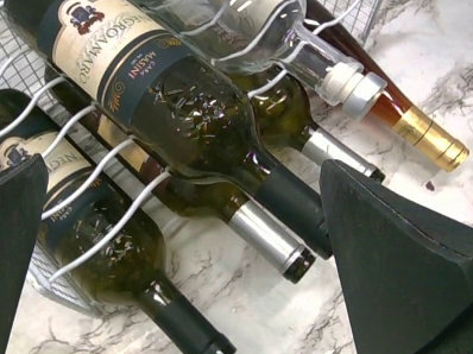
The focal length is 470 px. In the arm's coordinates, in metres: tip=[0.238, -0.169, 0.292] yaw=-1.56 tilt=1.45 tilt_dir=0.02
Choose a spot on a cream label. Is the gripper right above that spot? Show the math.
Cream label: at (102, 39)
Where the gripper would land: (209, 317)
Error right in the image ≈ -0.064 m
Error up in the image ≈ 0.142 m
Image right, in the arm's axes = (cos(yaw), sin(yaw)) = (cos(-1.56), sin(-1.56)) = (0.011, -1.000)
Image up, in the arm's axes = (-sin(yaw), cos(yaw)) = (1.000, 0.011)
Move = error right × image right + error up × image up = -0.064 × (0.011, -1.000) + 0.142 × (1.000, 0.011) = (0.141, 0.066) m
Goal = tip + move = (0.238, -0.169) + (0.141, 0.066) = (0.379, -0.103) m
Length of the move = √(0.141² + 0.066²) = 0.156 m
Lined up (within 0.02 m)? 0.156 ≥ 0.02, so no
